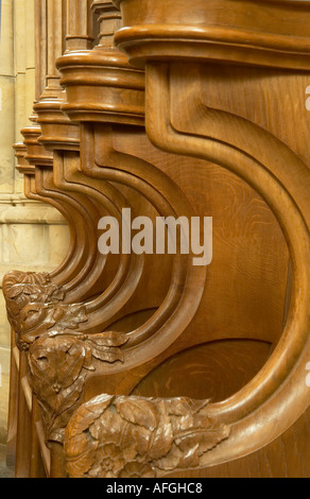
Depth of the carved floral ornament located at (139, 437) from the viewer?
The depth is 5.8 feet.
